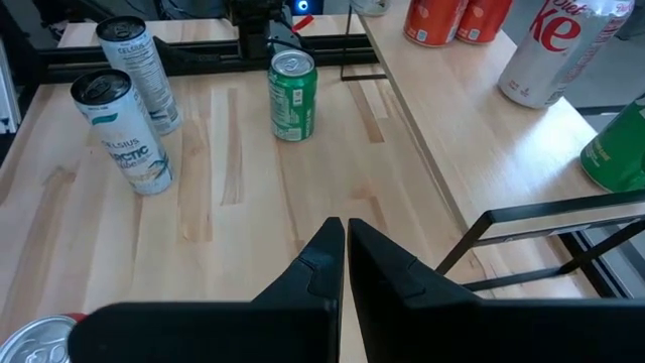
(1) Estimate the width of the green can at pixel [292, 72]: is it above 100 millimetres?
A) No
B) Yes
Solution: A
(2) Pick right or left: where is the silver Diet Coke can at pixel [574, 25] relative to the green can at pixel [292, 72] in the photo?
A) right
B) left
Solution: A
